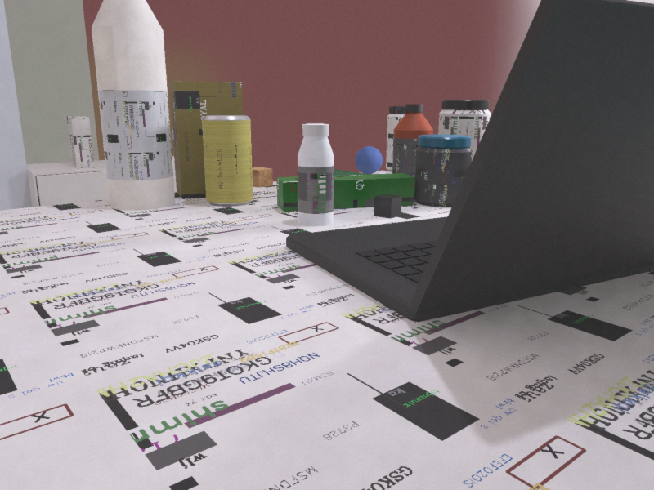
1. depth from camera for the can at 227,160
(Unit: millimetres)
734
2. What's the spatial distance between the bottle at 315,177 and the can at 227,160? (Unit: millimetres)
170
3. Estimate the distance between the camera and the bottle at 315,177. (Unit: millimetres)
621
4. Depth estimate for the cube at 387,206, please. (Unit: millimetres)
678
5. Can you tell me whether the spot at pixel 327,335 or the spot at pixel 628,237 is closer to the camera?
spot at pixel 327,335
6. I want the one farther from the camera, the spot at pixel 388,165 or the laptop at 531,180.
spot at pixel 388,165
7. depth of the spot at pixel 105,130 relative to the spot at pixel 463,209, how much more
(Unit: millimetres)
408
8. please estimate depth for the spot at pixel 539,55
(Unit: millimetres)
251
